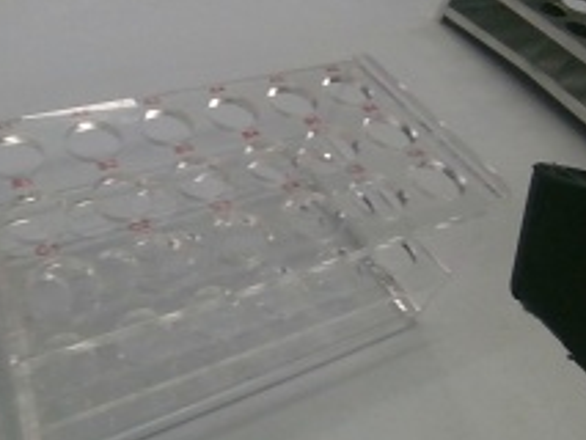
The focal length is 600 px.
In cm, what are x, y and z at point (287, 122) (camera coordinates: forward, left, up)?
(20.0, 0.2, 3.3)

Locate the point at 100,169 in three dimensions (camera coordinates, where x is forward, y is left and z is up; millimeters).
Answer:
(164, 55, 14)

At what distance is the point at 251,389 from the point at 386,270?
7.3 cm

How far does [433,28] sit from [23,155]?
33.1 centimetres

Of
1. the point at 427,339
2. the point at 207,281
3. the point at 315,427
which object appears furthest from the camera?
the point at 427,339

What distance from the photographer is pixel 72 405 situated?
0.612 ft

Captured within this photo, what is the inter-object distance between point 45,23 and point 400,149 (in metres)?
0.229

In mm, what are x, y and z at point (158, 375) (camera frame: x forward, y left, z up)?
(197, 45, -52)

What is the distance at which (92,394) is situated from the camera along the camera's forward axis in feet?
0.617

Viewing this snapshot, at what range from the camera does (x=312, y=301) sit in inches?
8.71

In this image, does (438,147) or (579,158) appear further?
(579,158)

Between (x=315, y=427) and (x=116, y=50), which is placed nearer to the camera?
(x=315, y=427)

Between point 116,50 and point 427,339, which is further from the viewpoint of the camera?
point 116,50

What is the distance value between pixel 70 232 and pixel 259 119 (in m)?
0.077

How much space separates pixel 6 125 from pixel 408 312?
0.167 meters

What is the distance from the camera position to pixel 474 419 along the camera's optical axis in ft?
0.752

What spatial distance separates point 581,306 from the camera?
3.82 inches

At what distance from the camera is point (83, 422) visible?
186 mm

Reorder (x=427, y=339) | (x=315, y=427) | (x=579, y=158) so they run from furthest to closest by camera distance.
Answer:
1. (x=579, y=158)
2. (x=427, y=339)
3. (x=315, y=427)

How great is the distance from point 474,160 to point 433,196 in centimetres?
2.6

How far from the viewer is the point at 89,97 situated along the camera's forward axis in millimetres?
287

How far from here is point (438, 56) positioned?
395 mm

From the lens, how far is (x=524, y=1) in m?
0.375
